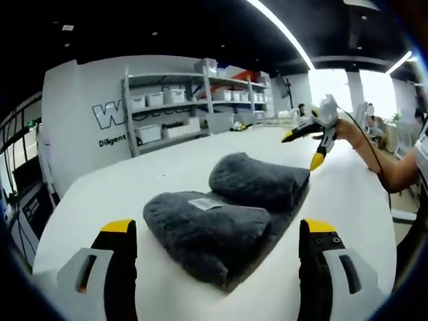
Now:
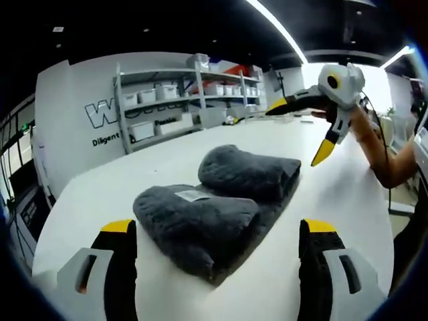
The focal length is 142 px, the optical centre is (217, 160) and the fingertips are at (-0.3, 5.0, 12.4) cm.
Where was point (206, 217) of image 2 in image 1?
[222, 226]
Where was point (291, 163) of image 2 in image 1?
[302, 173]
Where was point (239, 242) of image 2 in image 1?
[251, 250]
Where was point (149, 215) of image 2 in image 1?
[161, 222]
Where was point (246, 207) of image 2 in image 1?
[260, 216]
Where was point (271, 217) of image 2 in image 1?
[282, 226]
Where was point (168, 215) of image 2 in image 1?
[181, 223]
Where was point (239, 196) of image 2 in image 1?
[251, 205]
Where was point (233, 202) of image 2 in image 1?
[245, 211]
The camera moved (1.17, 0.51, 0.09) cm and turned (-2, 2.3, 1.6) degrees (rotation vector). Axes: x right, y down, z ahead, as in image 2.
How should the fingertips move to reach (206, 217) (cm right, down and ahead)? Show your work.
Same point in image 1: (222, 226)
Lens distortion: too large to triangulate
Depth by eye ≈ 13.7 cm
Right of the camera ≈ -1.0 cm
Down from the camera ≈ 5.8 cm
From the fingertips = (right, down, depth) − fingertips = (-1.0, 5.8, 13.7) − (-0.3, 5.0, 12.4) = (-0.7, 0.8, 1.3) cm
Between the fingers? maybe
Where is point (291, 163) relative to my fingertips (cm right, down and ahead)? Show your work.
Same point in image 1: (302, 173)
Lens distortion: too large to triangulate
Depth by eye ≈ 25.0 cm
Right of the camera ≈ 14.6 cm
Down from the camera ≈ 0.6 cm
From the fingertips = (right, down, depth) − fingertips = (14.6, 0.6, 25.0) − (-0.3, 5.0, 12.4) = (14.9, -4.4, 12.6) cm
Between the fingers? no
